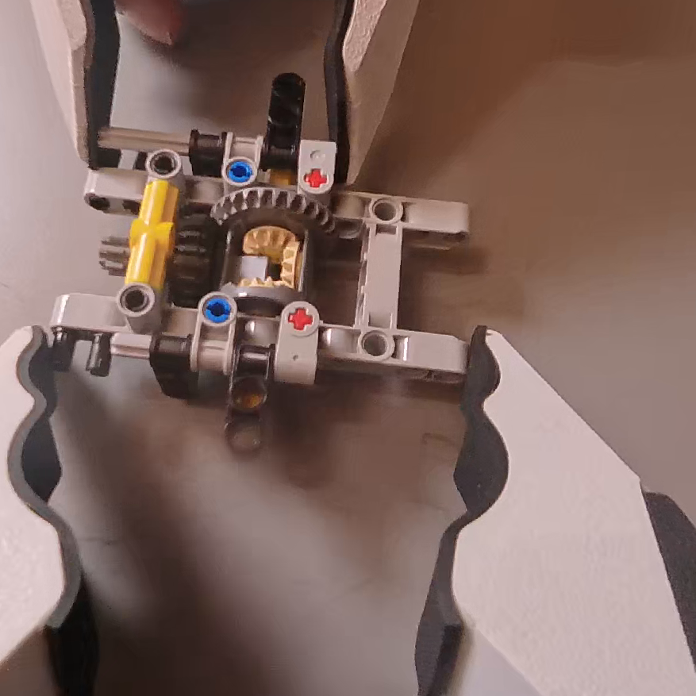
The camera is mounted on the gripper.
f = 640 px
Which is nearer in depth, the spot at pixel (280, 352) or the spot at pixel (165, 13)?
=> the spot at pixel (280, 352)
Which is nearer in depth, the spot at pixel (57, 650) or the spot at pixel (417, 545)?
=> the spot at pixel (57, 650)
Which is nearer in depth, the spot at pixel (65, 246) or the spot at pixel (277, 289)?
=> the spot at pixel (277, 289)
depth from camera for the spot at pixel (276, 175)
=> 14.4 cm
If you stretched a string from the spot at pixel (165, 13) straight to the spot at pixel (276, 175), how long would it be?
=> 6.1 cm
